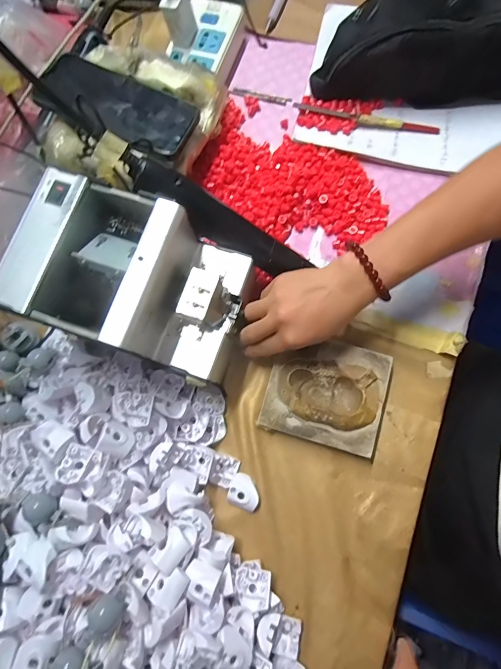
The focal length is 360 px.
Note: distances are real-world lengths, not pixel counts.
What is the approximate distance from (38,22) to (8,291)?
1.285 ft

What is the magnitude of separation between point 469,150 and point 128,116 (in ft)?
1.330

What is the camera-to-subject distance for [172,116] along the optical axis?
403mm

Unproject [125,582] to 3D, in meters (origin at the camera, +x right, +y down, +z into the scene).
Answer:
(-0.105, 0.207, 0.300)

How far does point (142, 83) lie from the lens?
1.345 ft

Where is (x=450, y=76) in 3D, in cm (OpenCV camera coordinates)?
(23.3, -30.1, 41.9)

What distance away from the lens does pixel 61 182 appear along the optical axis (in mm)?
300

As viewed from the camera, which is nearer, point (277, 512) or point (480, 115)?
point (277, 512)

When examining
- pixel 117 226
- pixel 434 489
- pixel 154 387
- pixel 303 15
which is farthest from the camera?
pixel 303 15

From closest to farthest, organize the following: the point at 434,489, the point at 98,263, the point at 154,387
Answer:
the point at 98,263 < the point at 154,387 < the point at 434,489

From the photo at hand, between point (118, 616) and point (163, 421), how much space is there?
0.156 m

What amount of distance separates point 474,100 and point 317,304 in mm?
366

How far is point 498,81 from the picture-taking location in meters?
0.425

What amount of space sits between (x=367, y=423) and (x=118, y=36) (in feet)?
2.079

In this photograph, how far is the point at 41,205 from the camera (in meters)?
0.297

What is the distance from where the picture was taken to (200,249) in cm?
35.1

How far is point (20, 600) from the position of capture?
0.301 m

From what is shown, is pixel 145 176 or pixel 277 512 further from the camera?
pixel 277 512

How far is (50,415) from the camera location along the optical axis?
358 millimetres

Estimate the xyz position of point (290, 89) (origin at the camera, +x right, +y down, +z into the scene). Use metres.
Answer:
(0.054, -0.334, 0.490)

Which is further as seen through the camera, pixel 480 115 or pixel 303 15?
pixel 303 15

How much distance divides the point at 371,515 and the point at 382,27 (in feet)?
1.762

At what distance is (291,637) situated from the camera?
337mm
